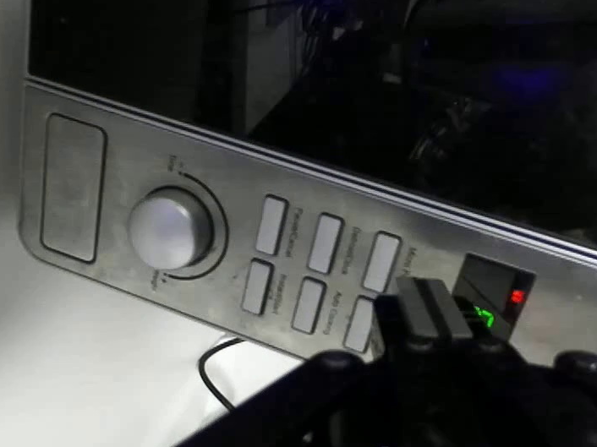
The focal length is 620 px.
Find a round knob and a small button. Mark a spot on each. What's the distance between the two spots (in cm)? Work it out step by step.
Round knob: pixel (171, 218), depth ~ 23.4 cm
Small button: pixel (272, 215), depth ~ 23.1 cm
Offset across the image ~ 3.9 cm
Depth offset = 23.4 - 23.1 = 0.3 cm
Straight-line distance = sqrt(offset across the image**2 + depth offset**2) = sqrt(3.9**2 + 0.3**2) = 3.9 cm
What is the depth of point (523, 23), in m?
0.18
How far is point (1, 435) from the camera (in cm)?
34.6
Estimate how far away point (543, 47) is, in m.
0.19
